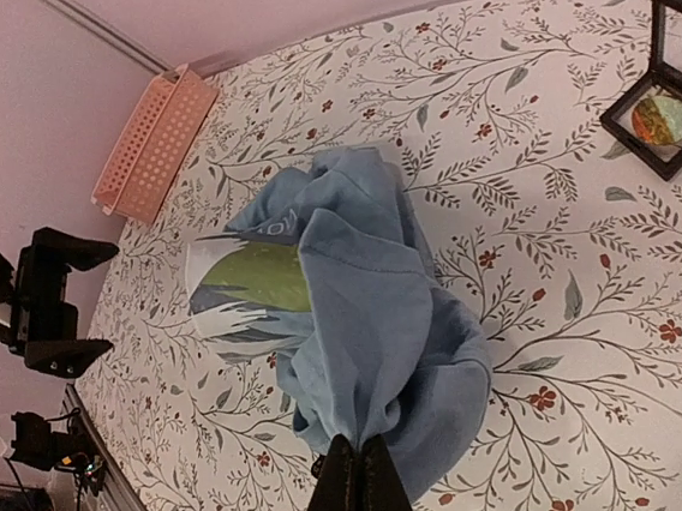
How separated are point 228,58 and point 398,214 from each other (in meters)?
0.594

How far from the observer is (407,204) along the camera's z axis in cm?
33.8

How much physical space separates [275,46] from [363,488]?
27.40 inches

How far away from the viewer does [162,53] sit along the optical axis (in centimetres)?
74.9

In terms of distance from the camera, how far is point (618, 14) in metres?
0.259

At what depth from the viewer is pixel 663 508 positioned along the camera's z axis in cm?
15.1

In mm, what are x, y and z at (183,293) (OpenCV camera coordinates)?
(-211, 51, 520)

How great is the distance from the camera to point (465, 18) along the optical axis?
37.3 cm

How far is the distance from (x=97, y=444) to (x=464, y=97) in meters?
0.738

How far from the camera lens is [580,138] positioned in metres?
0.259

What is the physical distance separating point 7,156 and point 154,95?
0.339m

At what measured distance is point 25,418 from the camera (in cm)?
50.0

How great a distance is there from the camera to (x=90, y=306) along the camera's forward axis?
29.45 inches

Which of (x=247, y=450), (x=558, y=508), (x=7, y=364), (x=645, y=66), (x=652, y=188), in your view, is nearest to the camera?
(x=558, y=508)

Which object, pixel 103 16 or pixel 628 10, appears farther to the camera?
pixel 103 16

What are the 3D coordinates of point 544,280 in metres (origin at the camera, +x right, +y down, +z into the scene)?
(0.135, 0.017, 0.249)

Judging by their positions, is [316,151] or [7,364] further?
[7,364]
